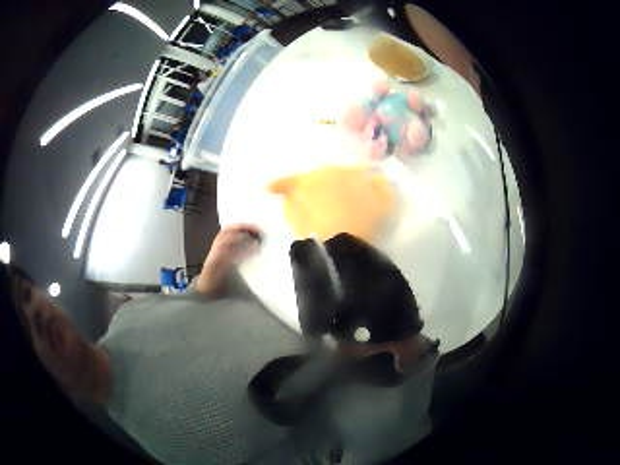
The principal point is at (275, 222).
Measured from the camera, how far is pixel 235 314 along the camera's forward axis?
1.000 feet

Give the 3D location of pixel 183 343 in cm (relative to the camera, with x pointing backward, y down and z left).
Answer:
(-19.4, 22.2, 16.7)

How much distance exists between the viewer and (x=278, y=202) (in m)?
0.324

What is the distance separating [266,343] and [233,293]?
20.6 cm

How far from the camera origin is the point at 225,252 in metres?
0.350

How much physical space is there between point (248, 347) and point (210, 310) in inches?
5.64

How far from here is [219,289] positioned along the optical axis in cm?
40.3

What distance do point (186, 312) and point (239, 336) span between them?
0.467 feet

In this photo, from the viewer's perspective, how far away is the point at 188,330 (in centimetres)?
23.1

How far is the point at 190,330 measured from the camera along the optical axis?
232 millimetres

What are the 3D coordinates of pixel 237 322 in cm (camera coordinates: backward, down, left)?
(-27.9, 21.6, 8.1)

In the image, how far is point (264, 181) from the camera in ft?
1.190

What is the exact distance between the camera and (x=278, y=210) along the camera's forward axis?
1.055ft

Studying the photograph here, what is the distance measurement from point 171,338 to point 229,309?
15.4 cm

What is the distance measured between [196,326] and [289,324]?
0.194 metres

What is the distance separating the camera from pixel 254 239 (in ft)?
1.167

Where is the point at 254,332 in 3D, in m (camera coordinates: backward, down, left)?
(-0.253, 0.219, 0.040)

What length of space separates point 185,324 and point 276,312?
7.86 inches
